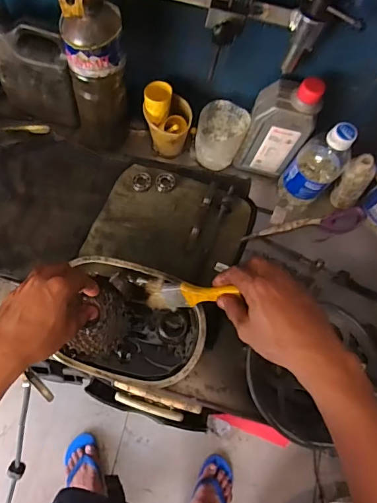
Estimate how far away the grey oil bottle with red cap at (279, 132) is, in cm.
60.0
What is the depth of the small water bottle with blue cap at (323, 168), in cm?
59.6
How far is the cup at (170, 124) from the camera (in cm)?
64.0
